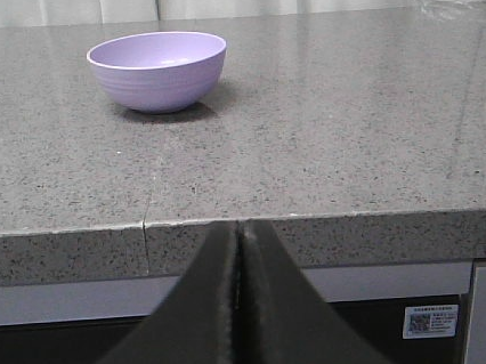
* **the bowl left/right from fingers:** Left 7.5 centimeters
* **end effector to the bowl axial:** 37.0 centimeters
